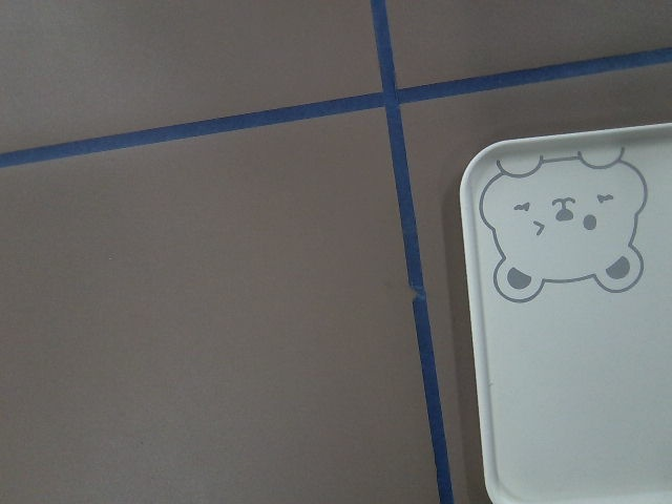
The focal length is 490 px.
Prompt: What is the Euclidean distance between the spot at (90,215) and the spot at (500,277) (centimeters)?
Response: approximately 29.4 centimetres

Prompt: From where this photo was taken, how far away is the spot at (462,307) (centimeters)?
Response: approximately 34.4 centimetres

Prompt: Let me know the depth of the spot at (460,140). Use centimeters.
Response: approximately 33.6 centimetres

Prompt: How far would I have to move to get from the spot at (460,140) to the spot at (560,171) in a straight line (centimeters)?
Response: approximately 7.1 centimetres

Prompt: Measure the straight-line distance from the spot at (311,114) to the spot at (659,95). Use centimeters.
Response: approximately 23.6 centimetres

Prompt: If I'm looking through this camera, how far away is the spot at (90,215) (centimeters)?
Response: approximately 35.0 centimetres

Prompt: is the camera less than 50 centimetres away from the spot at (311,114)
Response: yes

